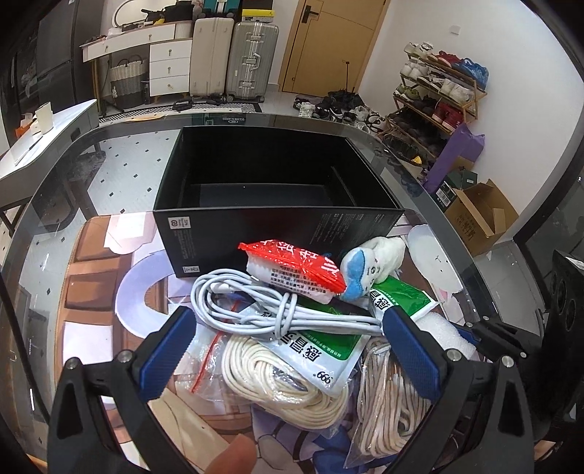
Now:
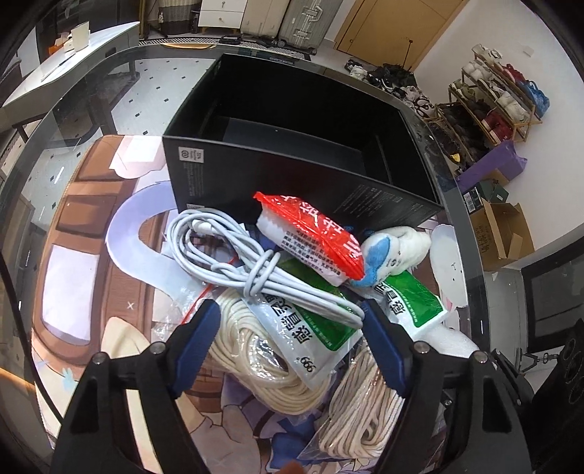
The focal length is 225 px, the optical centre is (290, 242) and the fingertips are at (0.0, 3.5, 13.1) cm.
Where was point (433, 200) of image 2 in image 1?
[393, 207]
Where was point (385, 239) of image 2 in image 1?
[358, 252]
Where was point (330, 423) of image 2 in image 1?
[362, 426]
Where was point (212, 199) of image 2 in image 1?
[204, 258]
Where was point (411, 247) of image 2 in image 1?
[386, 253]
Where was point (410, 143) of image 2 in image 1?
[363, 165]
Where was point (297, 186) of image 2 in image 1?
[273, 229]
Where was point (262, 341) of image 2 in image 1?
[276, 369]
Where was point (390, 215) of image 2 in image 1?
[359, 232]
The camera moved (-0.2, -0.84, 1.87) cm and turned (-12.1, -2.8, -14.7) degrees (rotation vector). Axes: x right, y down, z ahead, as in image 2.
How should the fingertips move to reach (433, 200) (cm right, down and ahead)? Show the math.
Match in image 1: (393, 207)
Lens distortion: too large to triangulate
Depth ≈ 13.9 cm
Right of the camera ≈ 10.5 cm
Down from the camera ≈ -3.1 cm
From the fingertips = (right, down, depth) − fingertips = (10.5, -3.1, 13.9) − (0.0, 3.5, 13.1) = (10.5, -6.6, 0.8) cm
Between the fingers? no
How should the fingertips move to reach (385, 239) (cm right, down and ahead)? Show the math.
Match in image 1: (358, 252)
Lens distortion: too large to triangulate
Depth ≈ 12.9 cm
Right of the camera ≈ 5.8 cm
Down from the camera ≈ -0.2 cm
From the fingertips = (right, down, depth) − fingertips = (5.8, -0.2, 12.9) − (0.0, 3.5, 13.1) = (5.8, -3.7, -0.2) cm
Between the fingers? no
